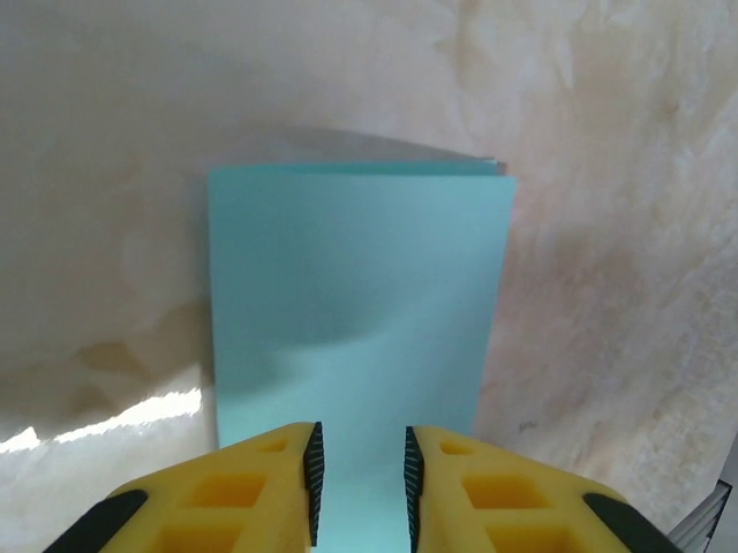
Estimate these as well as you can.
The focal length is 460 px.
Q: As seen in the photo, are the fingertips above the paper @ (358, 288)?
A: No
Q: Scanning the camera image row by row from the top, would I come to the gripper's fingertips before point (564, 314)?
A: No
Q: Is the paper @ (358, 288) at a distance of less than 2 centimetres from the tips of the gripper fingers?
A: No
